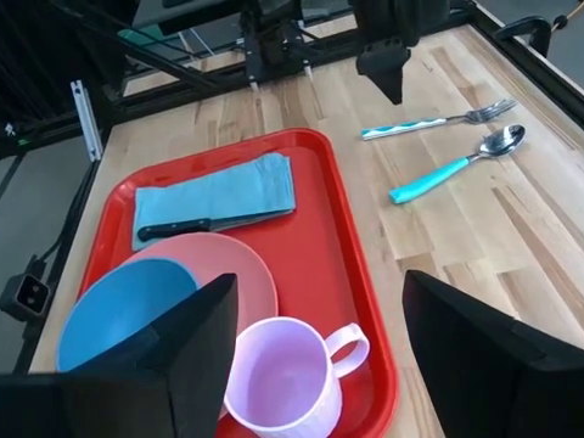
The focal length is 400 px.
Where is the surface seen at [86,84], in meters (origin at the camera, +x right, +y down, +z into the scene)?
(-0.383, -0.251, 0.724)

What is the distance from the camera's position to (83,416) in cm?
3.7

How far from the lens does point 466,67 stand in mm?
646

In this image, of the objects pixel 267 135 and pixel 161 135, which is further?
pixel 161 135

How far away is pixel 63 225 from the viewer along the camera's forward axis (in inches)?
24.55

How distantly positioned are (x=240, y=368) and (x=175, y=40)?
37.75 inches

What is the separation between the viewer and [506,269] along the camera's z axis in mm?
403

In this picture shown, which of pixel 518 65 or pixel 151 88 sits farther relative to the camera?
pixel 151 88

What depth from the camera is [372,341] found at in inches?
14.59

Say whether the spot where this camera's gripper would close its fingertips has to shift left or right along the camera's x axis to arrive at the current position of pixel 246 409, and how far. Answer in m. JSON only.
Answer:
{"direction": "left", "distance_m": 0.047}

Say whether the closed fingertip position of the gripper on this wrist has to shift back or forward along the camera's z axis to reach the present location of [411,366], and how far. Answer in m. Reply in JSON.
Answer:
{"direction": "forward", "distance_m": 0.252}

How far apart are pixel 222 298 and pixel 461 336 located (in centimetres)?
4.8

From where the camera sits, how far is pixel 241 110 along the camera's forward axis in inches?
28.15

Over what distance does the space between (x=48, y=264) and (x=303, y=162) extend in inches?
15.71

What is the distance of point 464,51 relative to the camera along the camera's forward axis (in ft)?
2.22

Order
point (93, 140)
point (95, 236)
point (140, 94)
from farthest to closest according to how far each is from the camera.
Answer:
point (140, 94) > point (93, 140) > point (95, 236)

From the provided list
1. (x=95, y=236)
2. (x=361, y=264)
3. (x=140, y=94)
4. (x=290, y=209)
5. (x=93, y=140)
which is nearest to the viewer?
(x=361, y=264)

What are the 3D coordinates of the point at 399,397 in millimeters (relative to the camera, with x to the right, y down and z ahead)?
(95, 157, 347)

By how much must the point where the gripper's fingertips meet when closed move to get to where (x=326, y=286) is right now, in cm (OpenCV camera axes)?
(3.0, 5.5, 32.5)

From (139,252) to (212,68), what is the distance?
490mm

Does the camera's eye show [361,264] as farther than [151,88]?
No

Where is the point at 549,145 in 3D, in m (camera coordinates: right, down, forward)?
(0.322, -0.092, 0.497)

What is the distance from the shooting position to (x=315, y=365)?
1.178 ft

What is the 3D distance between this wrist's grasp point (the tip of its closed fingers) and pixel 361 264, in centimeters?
32.3

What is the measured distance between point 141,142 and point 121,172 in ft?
0.26

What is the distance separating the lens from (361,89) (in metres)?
0.67

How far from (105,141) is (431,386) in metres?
0.79
